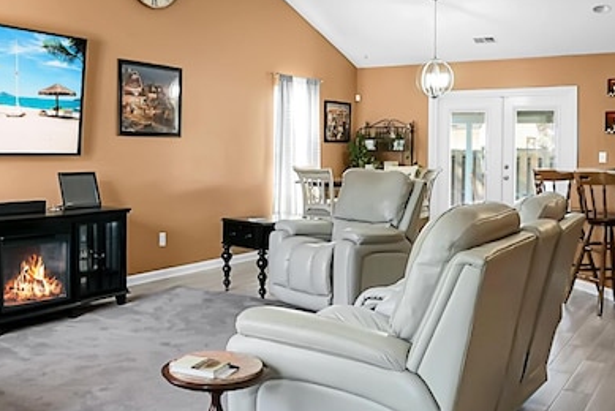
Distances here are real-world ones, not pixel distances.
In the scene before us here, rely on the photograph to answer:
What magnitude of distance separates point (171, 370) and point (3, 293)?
2.85 meters

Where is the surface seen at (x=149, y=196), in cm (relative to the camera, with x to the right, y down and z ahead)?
(-149, -9, 616)

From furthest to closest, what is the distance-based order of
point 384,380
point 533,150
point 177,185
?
point 533,150
point 177,185
point 384,380

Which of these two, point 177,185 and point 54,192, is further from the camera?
point 177,185

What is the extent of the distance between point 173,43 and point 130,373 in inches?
143

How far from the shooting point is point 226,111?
7.04m

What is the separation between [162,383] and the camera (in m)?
3.57

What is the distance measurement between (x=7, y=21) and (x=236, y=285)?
2952 millimetres

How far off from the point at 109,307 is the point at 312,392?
132 inches

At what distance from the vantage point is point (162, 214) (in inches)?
248

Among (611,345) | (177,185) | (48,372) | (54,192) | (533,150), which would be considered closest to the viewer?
(48,372)

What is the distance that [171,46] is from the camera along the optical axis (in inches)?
248

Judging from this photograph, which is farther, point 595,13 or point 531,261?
point 595,13

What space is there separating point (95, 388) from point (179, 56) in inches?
149

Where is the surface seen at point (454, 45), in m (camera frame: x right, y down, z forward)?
(1.89, -2.07, 8.37)

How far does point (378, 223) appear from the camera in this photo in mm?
5043

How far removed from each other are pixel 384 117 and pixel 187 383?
7.79 meters

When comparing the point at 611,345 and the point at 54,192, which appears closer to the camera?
the point at 611,345

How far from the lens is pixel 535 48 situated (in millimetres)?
8054

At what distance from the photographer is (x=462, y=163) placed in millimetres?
9006

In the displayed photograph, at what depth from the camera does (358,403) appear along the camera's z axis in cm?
222

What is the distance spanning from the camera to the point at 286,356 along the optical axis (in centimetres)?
233

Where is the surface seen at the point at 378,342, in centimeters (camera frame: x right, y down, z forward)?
(23, 44, 219)
